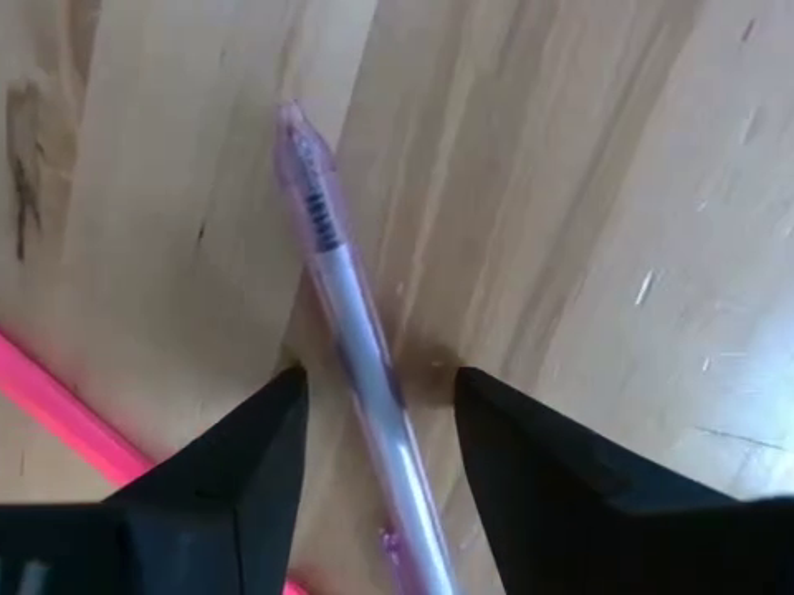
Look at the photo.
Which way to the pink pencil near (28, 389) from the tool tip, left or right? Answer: Looks like left.
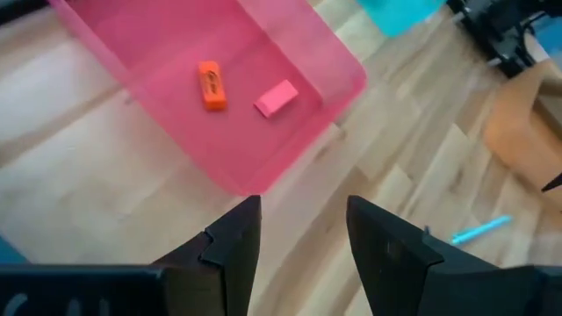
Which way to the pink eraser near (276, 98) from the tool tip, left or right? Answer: Looks like left.
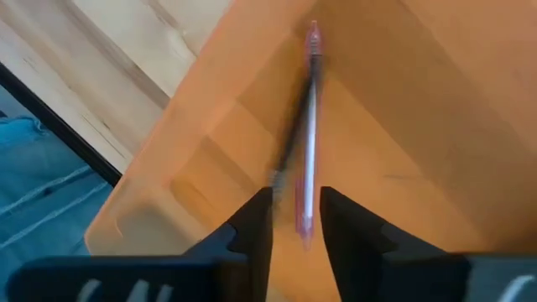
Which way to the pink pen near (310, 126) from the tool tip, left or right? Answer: Looks like right.
